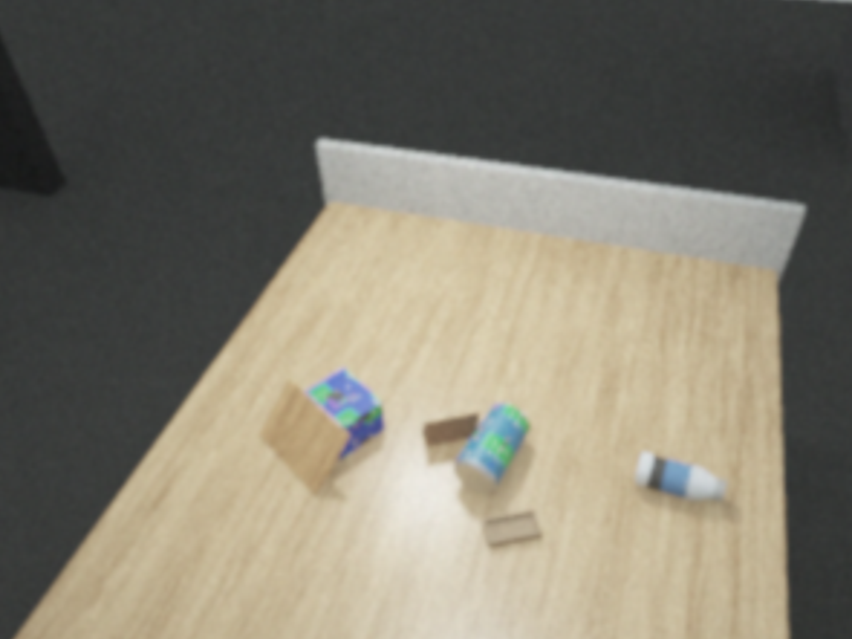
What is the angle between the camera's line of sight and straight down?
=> approximately 48°
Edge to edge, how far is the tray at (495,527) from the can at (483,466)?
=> approximately 34 mm
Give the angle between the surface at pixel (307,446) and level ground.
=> approximately 47°
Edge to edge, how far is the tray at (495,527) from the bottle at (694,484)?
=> approximately 144 mm
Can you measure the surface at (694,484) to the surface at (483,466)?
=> approximately 281 mm
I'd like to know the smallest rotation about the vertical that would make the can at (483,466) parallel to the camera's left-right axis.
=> approximately 60°
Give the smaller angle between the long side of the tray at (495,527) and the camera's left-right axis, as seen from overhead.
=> approximately 10°
